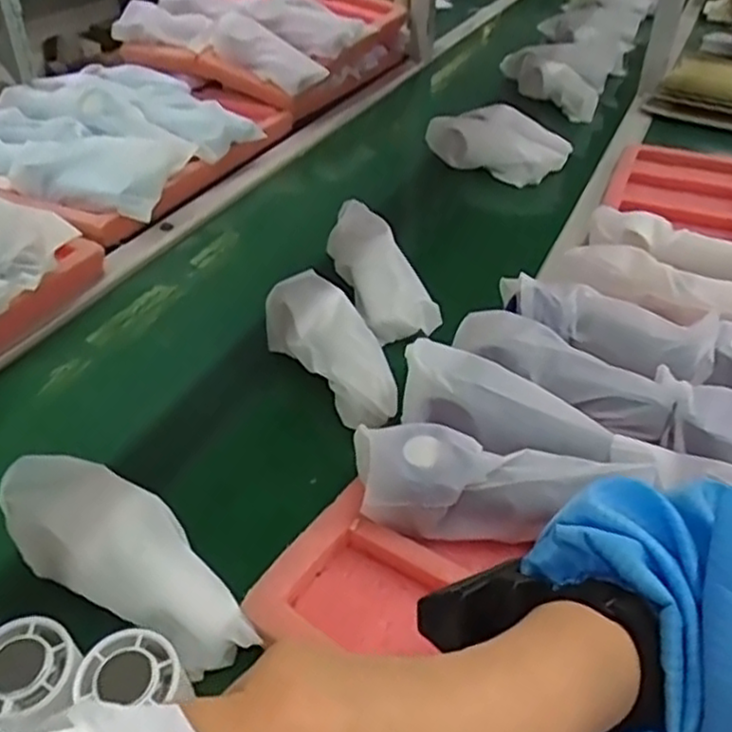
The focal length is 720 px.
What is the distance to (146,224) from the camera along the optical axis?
0.81 m

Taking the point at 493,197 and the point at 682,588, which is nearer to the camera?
the point at 682,588

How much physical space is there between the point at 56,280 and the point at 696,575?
624mm

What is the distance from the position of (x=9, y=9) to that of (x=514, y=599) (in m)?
2.55

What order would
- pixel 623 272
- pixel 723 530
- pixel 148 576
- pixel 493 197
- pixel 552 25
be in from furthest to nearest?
pixel 552 25
pixel 493 197
pixel 623 272
pixel 148 576
pixel 723 530

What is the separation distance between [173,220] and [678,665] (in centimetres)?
73.5

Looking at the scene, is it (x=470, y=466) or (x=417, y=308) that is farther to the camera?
(x=417, y=308)

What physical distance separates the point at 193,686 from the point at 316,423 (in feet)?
0.81

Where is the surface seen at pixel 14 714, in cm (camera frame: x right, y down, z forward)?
(-17.8, 17.7, 36.4)

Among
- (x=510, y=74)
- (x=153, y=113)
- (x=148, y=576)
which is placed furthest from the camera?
(x=510, y=74)

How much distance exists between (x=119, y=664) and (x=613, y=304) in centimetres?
45.4

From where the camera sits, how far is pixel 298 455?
61.1 cm

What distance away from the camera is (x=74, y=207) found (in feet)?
2.72

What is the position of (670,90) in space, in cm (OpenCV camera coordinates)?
(48.7, -44.0, 114.6)

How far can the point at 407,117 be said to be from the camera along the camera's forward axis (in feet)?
4.70

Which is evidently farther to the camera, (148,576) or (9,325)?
(9,325)

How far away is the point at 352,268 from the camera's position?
72.9cm

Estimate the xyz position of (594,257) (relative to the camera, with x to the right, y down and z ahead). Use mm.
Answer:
(213, -101, 669)

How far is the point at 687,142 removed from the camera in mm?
1035

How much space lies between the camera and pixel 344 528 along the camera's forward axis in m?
0.47

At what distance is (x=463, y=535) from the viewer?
1.535 ft

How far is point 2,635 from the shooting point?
389mm

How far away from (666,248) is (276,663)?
0.61 meters
